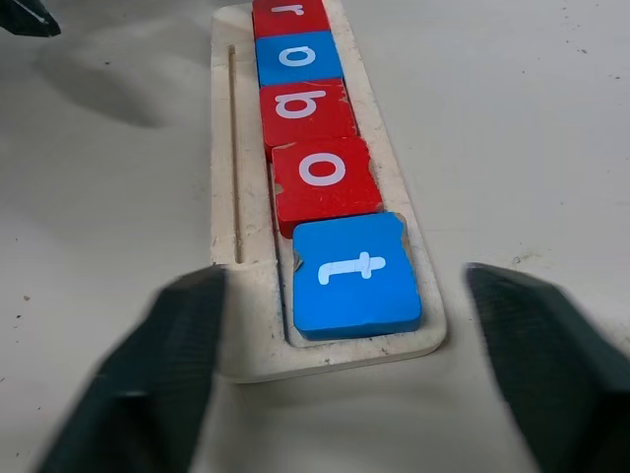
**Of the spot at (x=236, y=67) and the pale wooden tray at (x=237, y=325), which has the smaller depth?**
pale wooden tray at (x=237, y=325)

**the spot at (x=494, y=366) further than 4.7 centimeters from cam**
yep

